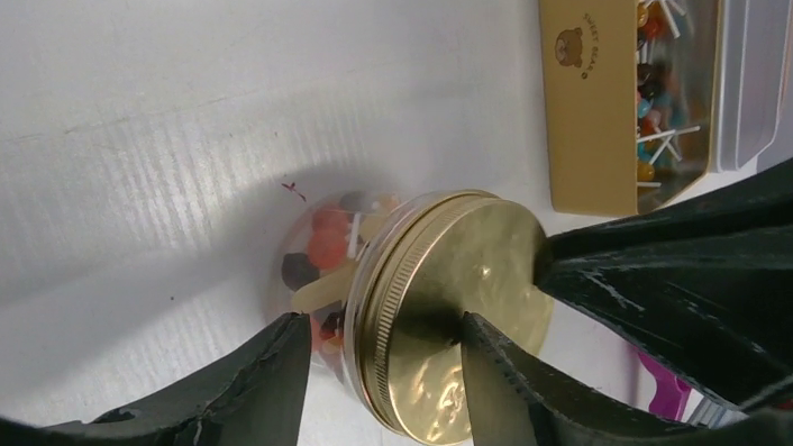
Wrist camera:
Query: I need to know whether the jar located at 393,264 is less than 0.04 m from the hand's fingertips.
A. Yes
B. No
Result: A.
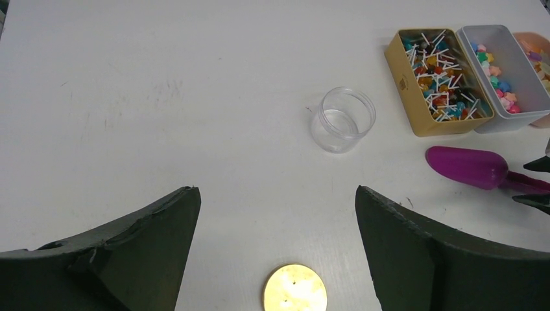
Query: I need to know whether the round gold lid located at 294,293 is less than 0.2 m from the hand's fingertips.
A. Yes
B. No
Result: B.
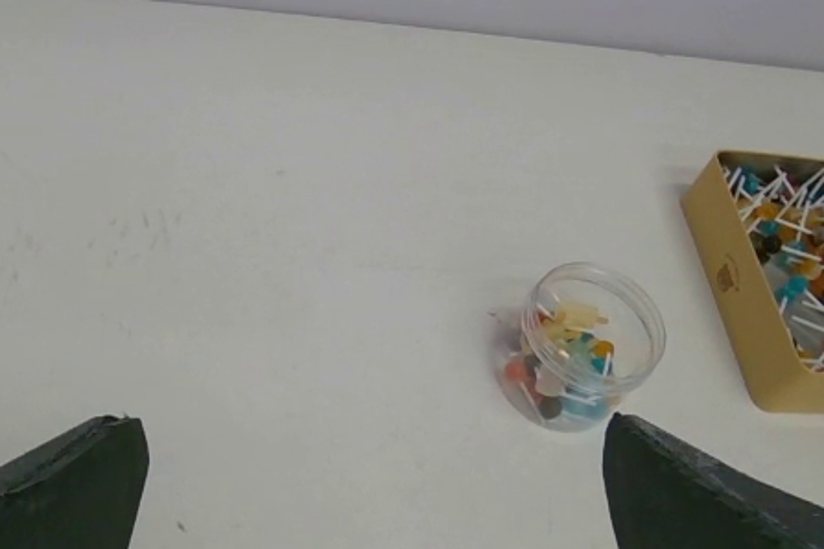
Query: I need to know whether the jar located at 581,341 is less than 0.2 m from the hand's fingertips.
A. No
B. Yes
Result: A.
